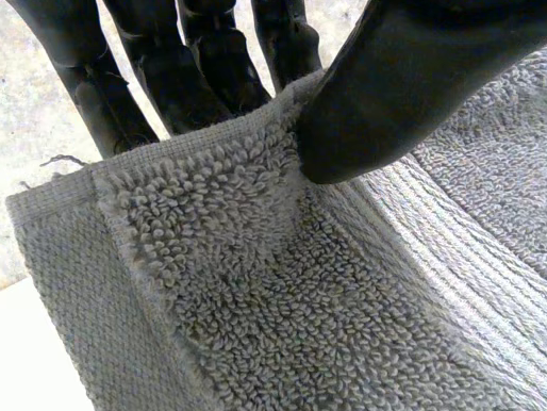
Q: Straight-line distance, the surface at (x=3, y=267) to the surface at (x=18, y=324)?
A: approx 13.3 cm
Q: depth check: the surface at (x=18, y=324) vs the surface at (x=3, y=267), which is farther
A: That would be the surface at (x=3, y=267).
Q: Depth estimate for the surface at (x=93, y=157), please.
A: The camera is 51.2 cm from the surface at (x=93, y=157).
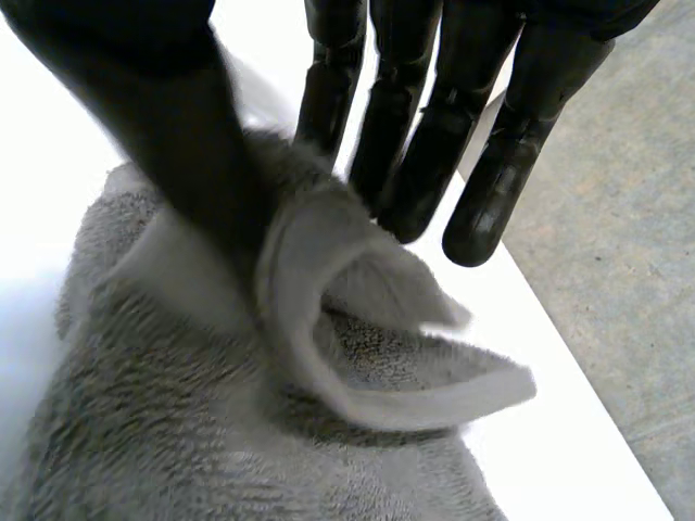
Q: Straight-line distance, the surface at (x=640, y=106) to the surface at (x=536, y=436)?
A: approx 52.4 cm
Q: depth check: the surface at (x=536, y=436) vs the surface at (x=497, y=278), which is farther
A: That would be the surface at (x=497, y=278).
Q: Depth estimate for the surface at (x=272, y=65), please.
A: The camera is 42.0 cm from the surface at (x=272, y=65).
